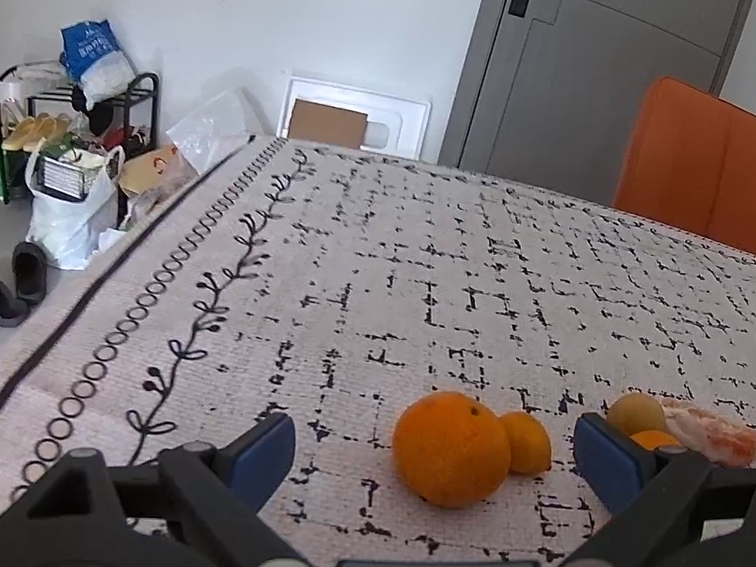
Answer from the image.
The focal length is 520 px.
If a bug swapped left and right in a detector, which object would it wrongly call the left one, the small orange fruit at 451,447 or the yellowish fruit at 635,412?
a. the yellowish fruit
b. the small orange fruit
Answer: a.
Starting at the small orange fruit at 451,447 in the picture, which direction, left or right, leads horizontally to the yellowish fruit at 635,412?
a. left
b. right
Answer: b.
